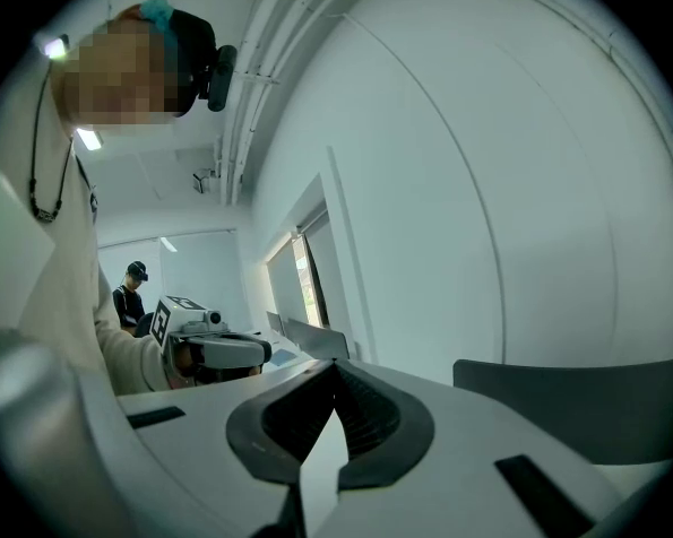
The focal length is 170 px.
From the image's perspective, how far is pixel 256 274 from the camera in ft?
7.915

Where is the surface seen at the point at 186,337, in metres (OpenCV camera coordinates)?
(-0.179, 0.080, 0.155)

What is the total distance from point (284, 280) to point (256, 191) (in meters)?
1.342

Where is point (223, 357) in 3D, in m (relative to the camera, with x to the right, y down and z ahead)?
(-0.123, 0.095, 0.152)

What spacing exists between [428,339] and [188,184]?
3208mm

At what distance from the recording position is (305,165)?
976mm

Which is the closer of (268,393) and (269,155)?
(268,393)

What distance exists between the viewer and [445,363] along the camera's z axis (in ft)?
1.407

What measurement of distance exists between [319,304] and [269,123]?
1.845 meters

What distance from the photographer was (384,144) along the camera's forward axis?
52.8 cm

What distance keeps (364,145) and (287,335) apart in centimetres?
157.9

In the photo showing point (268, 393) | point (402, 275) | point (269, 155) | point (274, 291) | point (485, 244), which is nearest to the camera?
point (268, 393)

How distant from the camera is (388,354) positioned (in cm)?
62.1

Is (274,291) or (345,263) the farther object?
(274,291)

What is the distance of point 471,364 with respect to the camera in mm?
273

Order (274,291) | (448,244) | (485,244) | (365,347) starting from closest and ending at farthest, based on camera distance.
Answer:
(485,244), (448,244), (365,347), (274,291)

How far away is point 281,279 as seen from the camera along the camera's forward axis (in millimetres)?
2070

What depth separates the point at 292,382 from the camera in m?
0.073

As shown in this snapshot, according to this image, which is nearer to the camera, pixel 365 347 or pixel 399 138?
pixel 399 138

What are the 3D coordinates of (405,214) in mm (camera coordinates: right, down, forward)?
(218, -175, 510)

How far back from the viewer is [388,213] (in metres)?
0.563

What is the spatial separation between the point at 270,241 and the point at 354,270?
52.53 inches

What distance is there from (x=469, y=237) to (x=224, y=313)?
2729 mm
